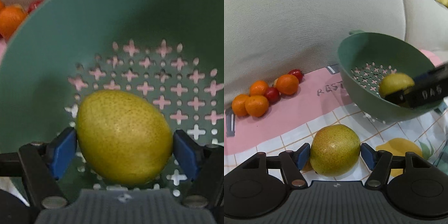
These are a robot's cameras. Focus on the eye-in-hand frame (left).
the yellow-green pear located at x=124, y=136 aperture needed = 54 mm
